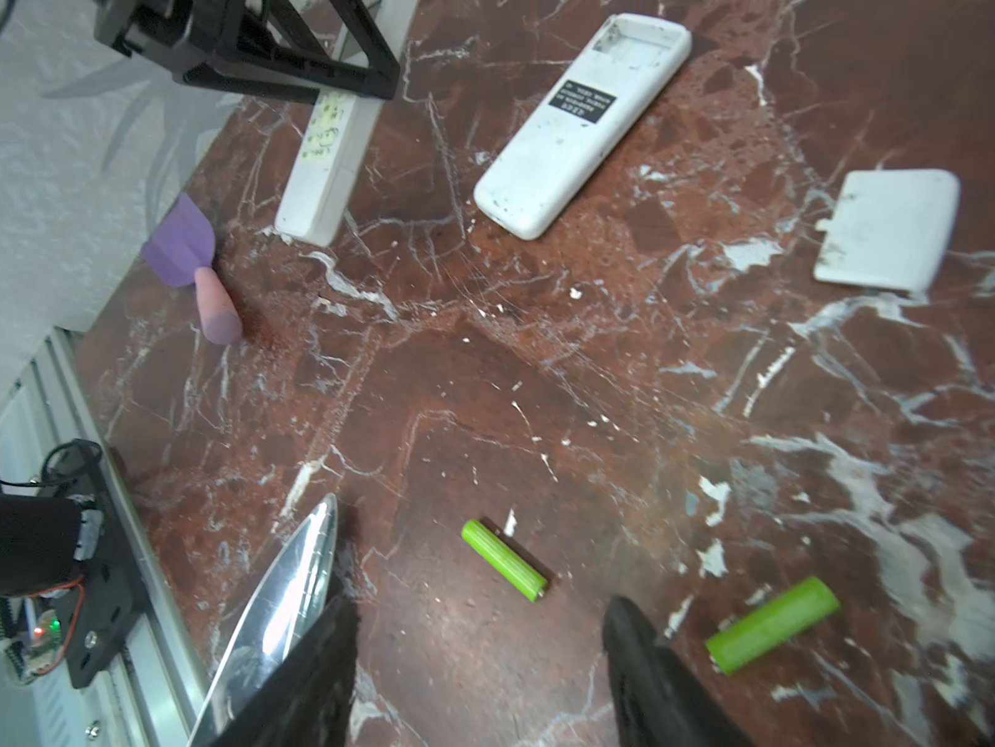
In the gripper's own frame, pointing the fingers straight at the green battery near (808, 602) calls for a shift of 11 centimeters to the right and 4 centimeters down.
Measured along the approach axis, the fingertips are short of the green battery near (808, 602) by 3 centimeters.
